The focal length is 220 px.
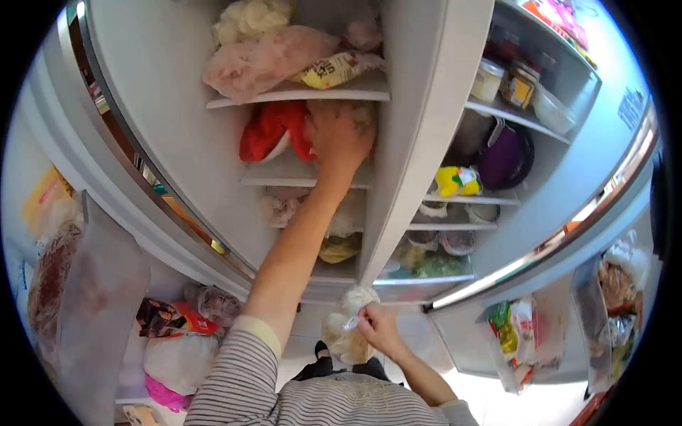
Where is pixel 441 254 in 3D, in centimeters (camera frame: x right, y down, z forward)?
(46.2, 21.1, 84.4)

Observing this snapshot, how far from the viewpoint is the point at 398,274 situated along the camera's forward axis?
0.94 metres

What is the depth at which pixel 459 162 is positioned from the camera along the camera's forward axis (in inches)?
20.25

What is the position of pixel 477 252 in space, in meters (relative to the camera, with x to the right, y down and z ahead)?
(0.562, 0.185, 0.708)

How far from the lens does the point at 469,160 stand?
0.51 m

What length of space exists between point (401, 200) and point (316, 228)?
12.1 cm

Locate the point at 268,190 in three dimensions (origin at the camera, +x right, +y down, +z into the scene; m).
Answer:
(-0.192, -0.044, 0.622)

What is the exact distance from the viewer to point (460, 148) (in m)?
0.48

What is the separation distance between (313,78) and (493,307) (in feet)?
2.66

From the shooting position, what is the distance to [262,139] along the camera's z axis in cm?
43.0

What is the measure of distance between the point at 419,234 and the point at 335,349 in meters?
0.58

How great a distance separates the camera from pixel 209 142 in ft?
1.13

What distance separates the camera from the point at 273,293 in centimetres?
24.8

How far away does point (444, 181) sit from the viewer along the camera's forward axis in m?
0.48

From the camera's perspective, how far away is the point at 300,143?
1.325 ft

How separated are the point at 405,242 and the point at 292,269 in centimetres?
74.7

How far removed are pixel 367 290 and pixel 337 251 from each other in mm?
255
